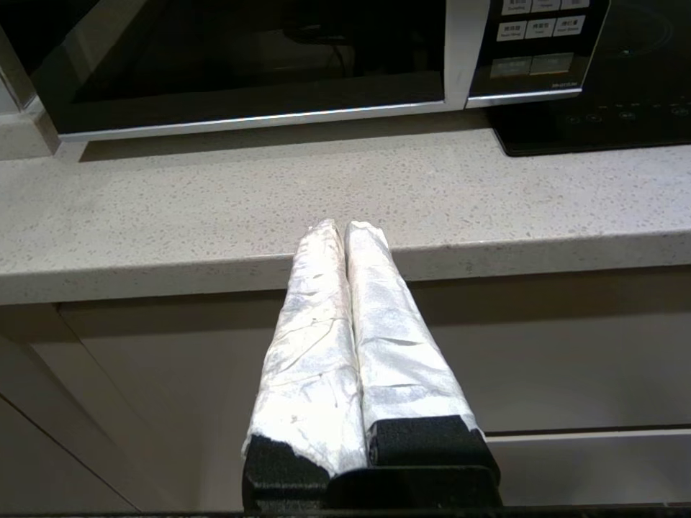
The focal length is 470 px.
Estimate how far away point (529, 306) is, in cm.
40.2
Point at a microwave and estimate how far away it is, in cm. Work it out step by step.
Location: (147, 67)
Endpoints: (25, 70), (586, 70)
Size in pixels = 586 - 25 = 561 px
True size ≈ 49.1 cm
Distance from the camera = focal length × true size / size in pixels = 470 × 49.1 / 561 = 41.1 cm
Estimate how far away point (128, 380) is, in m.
0.538
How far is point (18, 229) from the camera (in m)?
0.433
